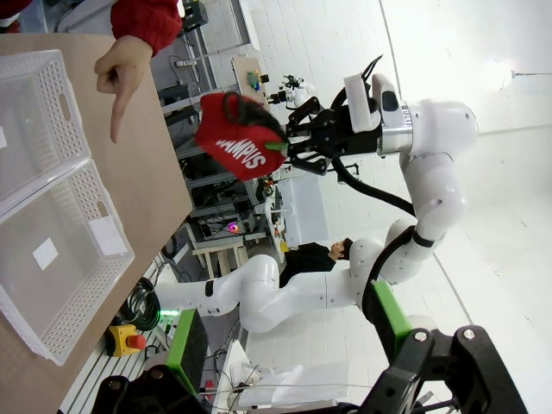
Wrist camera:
How far does the spot at pixel (x=417, y=175) lie from the point of view of this shot (mm)?
473 mm

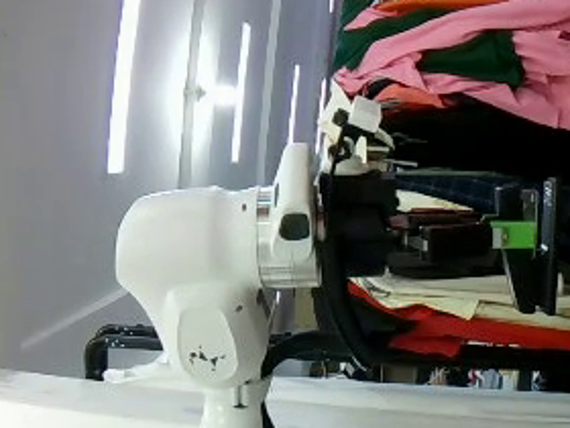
How far does the spot at pixel (x=412, y=15) lie from the point of view of this shot (mm)?
1827 mm

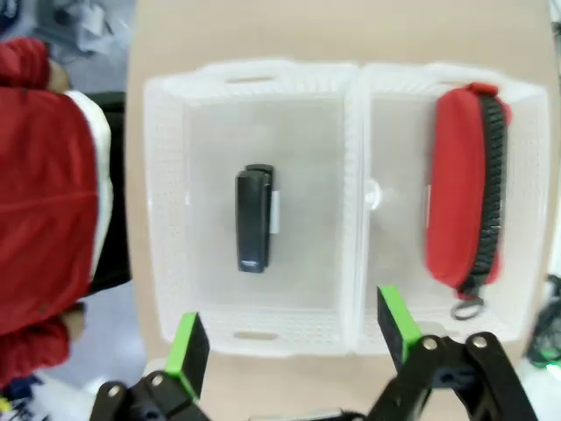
How far does the spot at pixel (x=376, y=36) lie from the point of view of this shot (mm)?
318 mm

